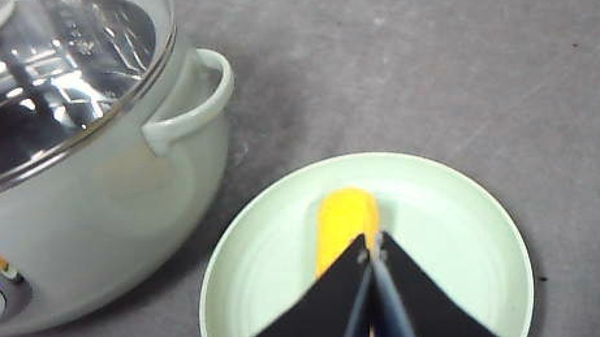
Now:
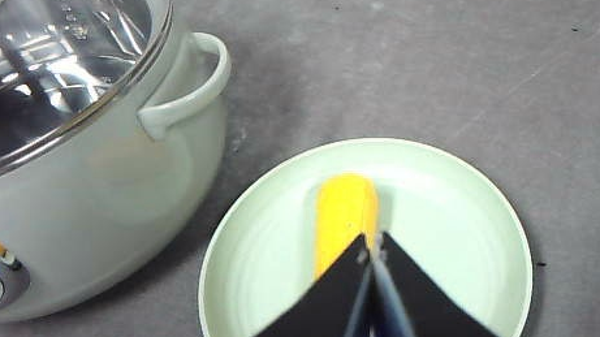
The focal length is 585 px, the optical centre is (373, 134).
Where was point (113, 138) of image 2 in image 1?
[117, 152]
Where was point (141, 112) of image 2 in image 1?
[144, 127]
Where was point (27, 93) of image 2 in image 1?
[32, 107]
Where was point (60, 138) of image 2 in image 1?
[64, 153]
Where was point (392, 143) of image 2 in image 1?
[393, 158]
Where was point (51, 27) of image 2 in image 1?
[56, 43]
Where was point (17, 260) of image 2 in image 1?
[19, 274]
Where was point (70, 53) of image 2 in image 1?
[75, 69]
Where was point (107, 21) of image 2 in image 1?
[112, 37]
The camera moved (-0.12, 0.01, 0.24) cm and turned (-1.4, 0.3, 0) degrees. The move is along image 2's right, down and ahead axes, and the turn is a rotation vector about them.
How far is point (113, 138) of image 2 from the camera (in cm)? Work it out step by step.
Same point in image 1: (117, 152)
Lens distortion: small
Without the rotation = (117, 152) rotated by (1.4, -0.3, 0) degrees = (113, 138)
Shift in x = 113 - 113 = 0 px, too small to triangulate
Depth: about 31.3 cm
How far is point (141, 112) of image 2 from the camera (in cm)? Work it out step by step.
Same point in image 1: (144, 127)
Lens distortion: small
Without the rotation = (144, 127) rotated by (1.4, -0.3, 0) degrees = (140, 113)
Shift in x = 140 - 141 = -1 px, too small to triangulate
Depth: about 32.0 cm
